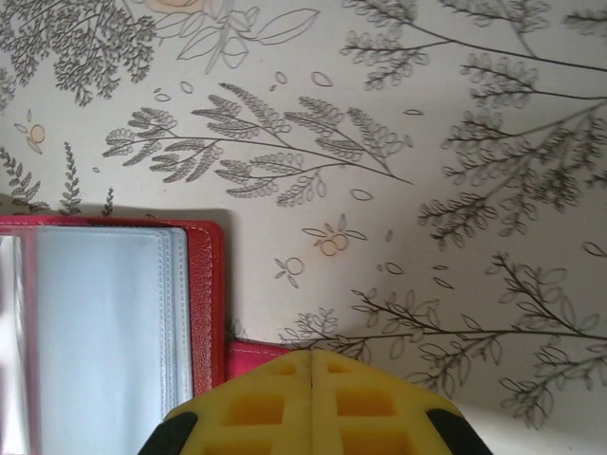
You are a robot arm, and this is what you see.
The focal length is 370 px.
For this image, determine the depth of the point at (319,161). Round it. Say it as you would aloud.
Answer: Eleven centimetres
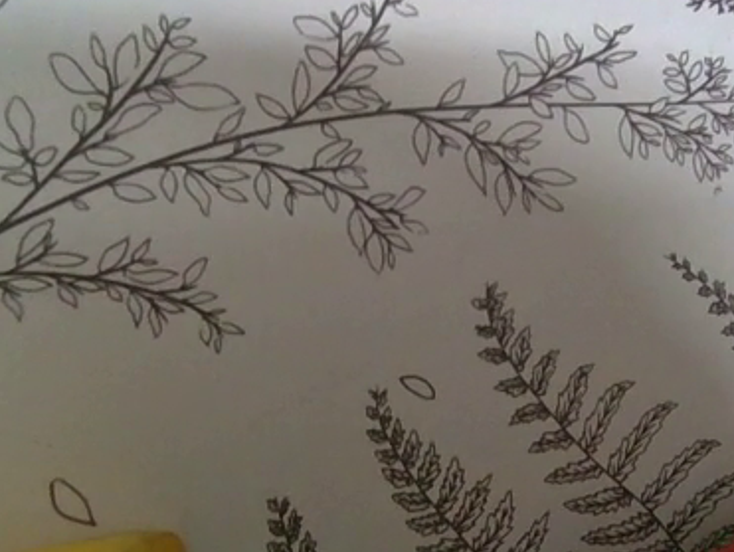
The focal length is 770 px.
For this image, determine the depth of the point at (645,430). Round it. Say it as you would aloud.
Answer: Eleven centimetres
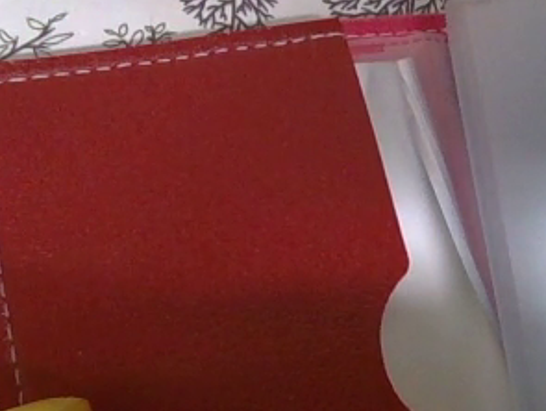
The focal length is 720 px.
For this image, determine the depth of the point at (237,258). Round it. Say it as you would aloud.
Answer: Eleven centimetres
